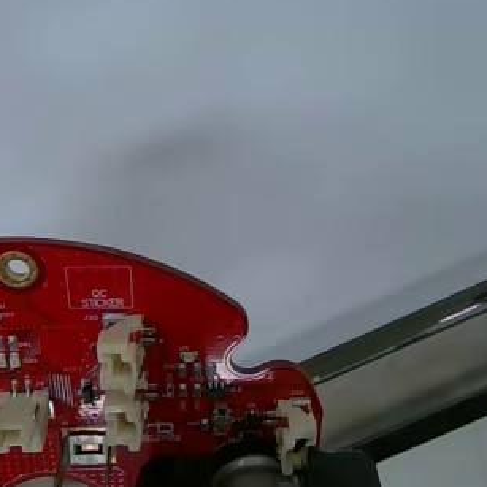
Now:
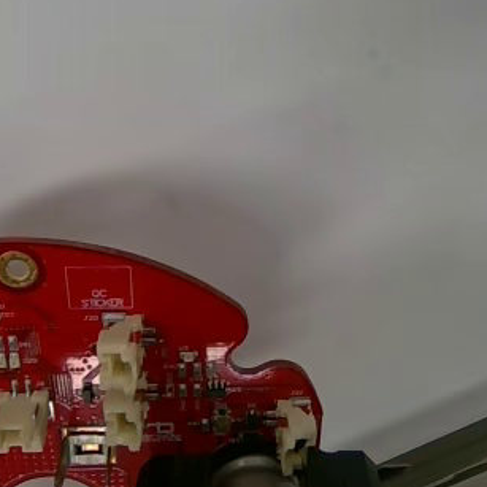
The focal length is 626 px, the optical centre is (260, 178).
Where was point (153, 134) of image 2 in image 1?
[211, 57]
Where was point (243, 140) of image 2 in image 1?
[277, 63]
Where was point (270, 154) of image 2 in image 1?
[297, 74]
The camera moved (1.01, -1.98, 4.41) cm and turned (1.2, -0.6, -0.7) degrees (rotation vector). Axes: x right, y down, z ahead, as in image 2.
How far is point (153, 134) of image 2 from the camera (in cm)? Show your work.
Same point in image 1: (211, 57)
Lens distortion: small
Corrected for the turn = (211, 57) rotated by (-1.2, 0.6, 0.7) degrees = (219, 70)
Parallax in x = 219 - 153 = 66 px
Pixels from centre = 219 - 260 = -41 px
Depth = (focal length * move right - pixels from centre * move ahead) / parallax = (626 * 1.01 - (-41) * 4.41) / 66 = (632.26 - (-180.81)) / 66 = 813.07 / 66 = 12.3 cm
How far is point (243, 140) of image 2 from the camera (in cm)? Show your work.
Same point in image 1: (277, 63)
Lens distortion: small
Corrected for the turn = (277, 63) rotated by (-1.2, 0.6, 0.7) degrees = (285, 77)
Parallax in y = 77 - 140 = -63 px
Pixels from centre = 77 - 178 = -101 px
Depth = (focal length * move down - pixels from centre * move ahead) / parallax = (626 * (-1.98) - (-101) * 4.41) / (-63) = (-1239.48 - (-445.41)) / (-63) = -794.07 / (-63) = 12.6 cm
